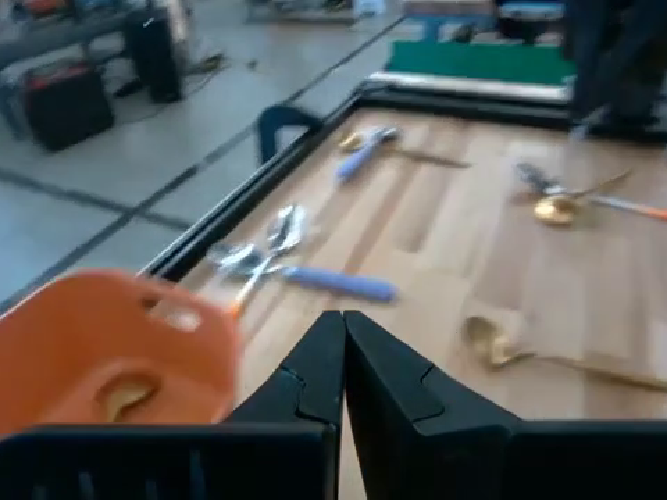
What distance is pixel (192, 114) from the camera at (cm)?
313.1 cm
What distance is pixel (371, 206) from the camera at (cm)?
48.8 cm
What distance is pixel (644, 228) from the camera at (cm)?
44.5 cm
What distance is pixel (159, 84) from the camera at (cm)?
333.8 cm
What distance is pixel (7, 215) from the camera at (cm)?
213.8 cm
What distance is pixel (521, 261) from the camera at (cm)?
41.1 cm
